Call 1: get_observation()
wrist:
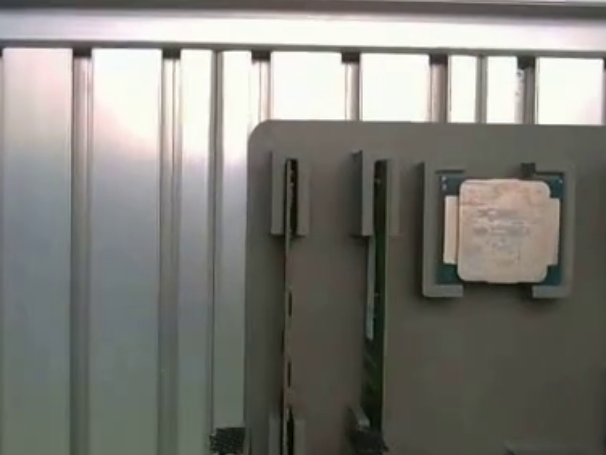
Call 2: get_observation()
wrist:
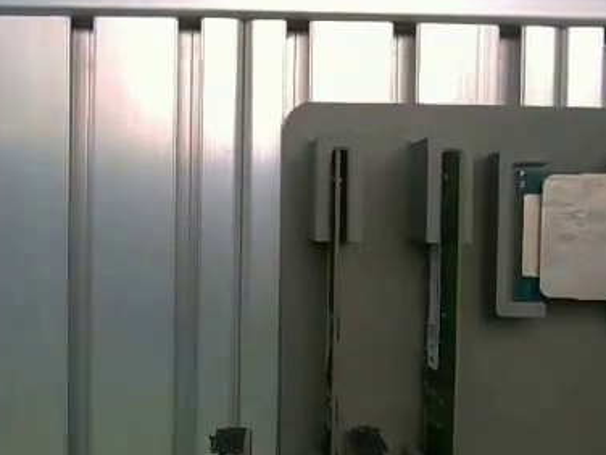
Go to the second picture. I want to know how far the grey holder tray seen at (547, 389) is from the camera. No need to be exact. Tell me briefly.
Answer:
24 cm from the camera.
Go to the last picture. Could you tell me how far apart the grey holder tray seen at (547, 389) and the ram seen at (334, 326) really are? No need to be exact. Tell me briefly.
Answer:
approx 8 cm
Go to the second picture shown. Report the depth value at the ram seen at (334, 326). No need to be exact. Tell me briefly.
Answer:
About 22 cm from the camera.
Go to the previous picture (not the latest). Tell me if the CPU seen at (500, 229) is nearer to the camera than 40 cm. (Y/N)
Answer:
Y
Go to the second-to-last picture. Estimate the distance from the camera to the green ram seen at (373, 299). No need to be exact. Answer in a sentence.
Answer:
The camera is 27 cm from the green ram seen at (373, 299).
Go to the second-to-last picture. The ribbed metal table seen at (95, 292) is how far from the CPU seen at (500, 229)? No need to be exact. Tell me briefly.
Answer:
Looks like 18 cm.
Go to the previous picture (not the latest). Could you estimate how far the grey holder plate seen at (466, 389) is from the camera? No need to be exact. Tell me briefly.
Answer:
28 cm from the camera.
